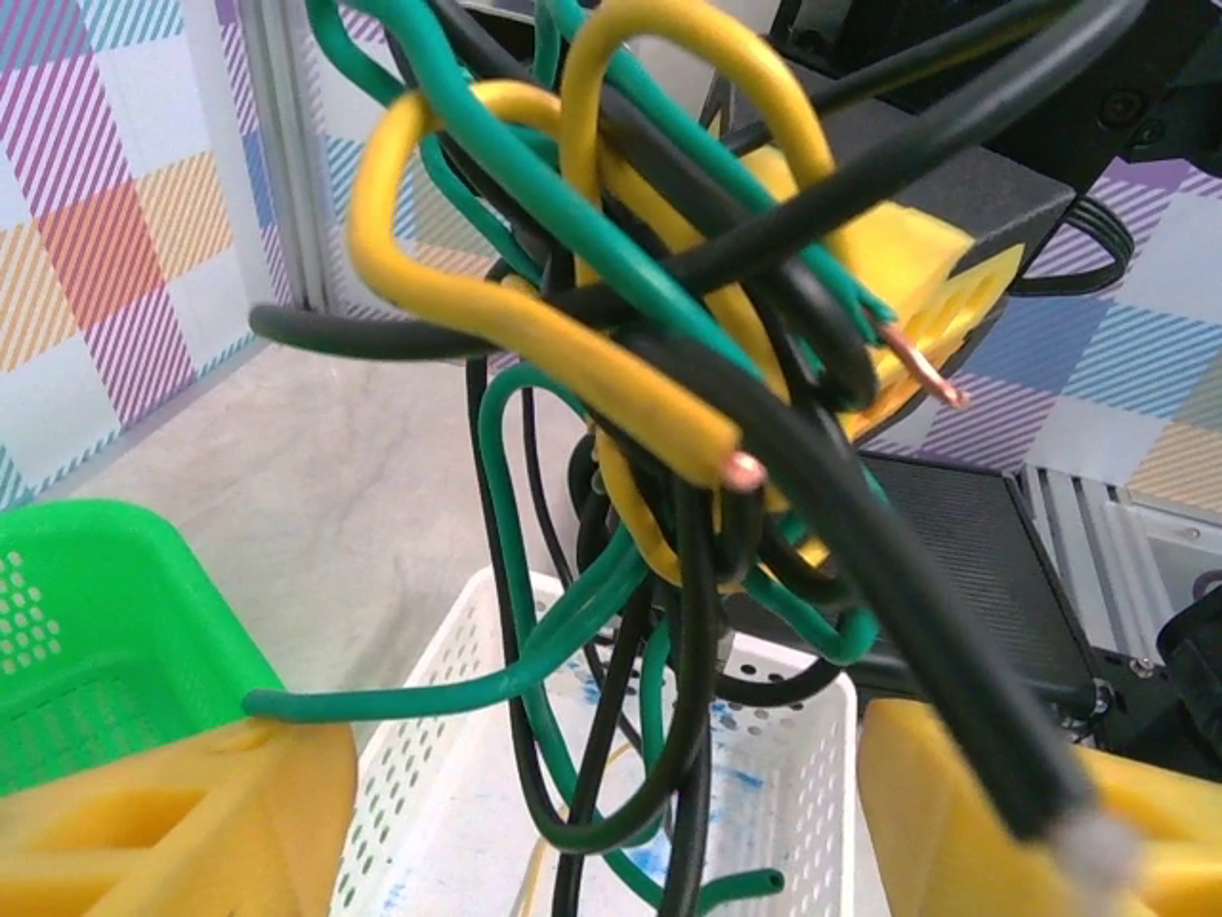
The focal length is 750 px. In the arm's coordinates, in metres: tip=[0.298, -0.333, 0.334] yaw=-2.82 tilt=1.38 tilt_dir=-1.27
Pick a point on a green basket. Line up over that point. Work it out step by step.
Green basket: at (128, 658)
Spot straight below the gripper: below the image
Error right in the image ≈ -0.251 m
Error up in the image ≈ 0.224 m
Image right, in the arm's axes = (cos(yaw), sin(yaw)) = (cos(-2.82), sin(-2.82)) = (-0.949, -0.316)
Image up, in the arm's axes = (-sin(yaw), cos(yaw)) = (0.316, -0.949)
Move = error right × image right + error up × image up = -0.251 × (-0.949, -0.316) + 0.224 × (0.316, -0.949) = (0.309, -0.133) m
Goal = tip + move = (0.298, -0.333) + (0.309, -0.133) = (0.607, -0.466) m
Distance to move = √(0.309² + (-0.133)²) = 0.336 m
Lined up to begin with (within 0.02 m)? 0.336 ≥ 0.02, so no
